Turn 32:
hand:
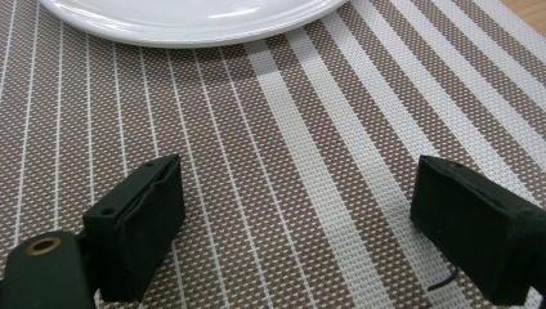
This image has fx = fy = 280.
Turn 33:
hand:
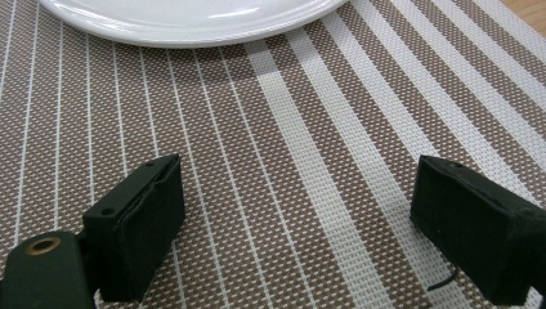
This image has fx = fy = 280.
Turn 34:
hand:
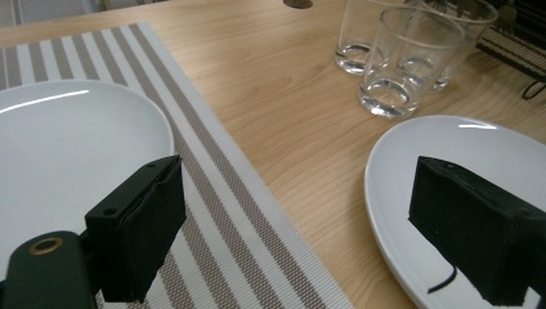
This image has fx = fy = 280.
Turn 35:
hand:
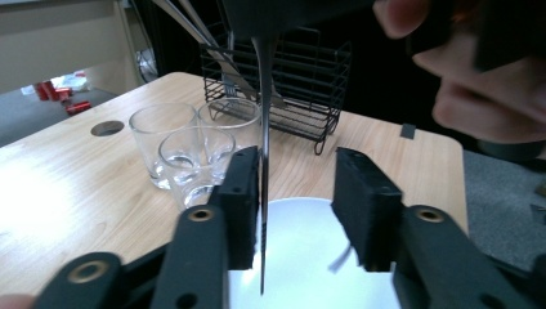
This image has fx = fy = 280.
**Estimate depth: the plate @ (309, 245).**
The plate @ (309, 245) has a depth from the camera of 27.7 cm.

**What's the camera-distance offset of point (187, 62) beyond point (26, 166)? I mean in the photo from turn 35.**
The depth gap between point (26, 166) and the farther point (187, 62) is 122.2 cm.

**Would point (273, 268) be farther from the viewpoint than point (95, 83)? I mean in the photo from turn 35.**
No.

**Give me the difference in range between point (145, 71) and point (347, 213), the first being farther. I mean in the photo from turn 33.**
The depth of point (145, 71) exceeds that of point (347, 213) by 3.3 cm.

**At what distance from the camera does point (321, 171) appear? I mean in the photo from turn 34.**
Measured from the camera, point (321, 171) is 23.9 cm away.

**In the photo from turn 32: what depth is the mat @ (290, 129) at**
The image puts the mat @ (290, 129) at a depth of 11.8 cm.

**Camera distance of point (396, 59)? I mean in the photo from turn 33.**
Relative to the camera, point (396, 59) sits at a depth of 13.8 cm.

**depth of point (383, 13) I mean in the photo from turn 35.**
The image puts point (383, 13) at a depth of 10.9 cm.

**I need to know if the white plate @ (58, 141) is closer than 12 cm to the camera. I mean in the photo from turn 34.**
No.

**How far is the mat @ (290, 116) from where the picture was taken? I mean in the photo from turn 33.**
From the look of it, the mat @ (290, 116) is 12.1 cm from the camera.

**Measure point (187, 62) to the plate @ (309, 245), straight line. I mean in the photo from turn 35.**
The actual distance between point (187, 62) and the plate @ (309, 245) is close to 154.2 cm.

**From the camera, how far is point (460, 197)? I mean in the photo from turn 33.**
From the look of it, point (460, 197) is 6.9 cm from the camera.

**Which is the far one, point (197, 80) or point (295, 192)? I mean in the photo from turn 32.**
In terms of distance to the camera, between point (197, 80) and point (295, 192) the larger belongs to point (197, 80).

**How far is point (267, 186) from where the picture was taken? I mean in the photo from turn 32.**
The distance between the lens and point (267, 186) is 10.6 cm.

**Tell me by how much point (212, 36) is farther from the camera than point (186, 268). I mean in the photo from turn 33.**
The front-to-back separation from point (186, 268) back to point (212, 36) is 2.6 cm.

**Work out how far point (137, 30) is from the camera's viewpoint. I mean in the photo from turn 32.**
Measured from the camera, point (137, 30) is 11.9 cm away.

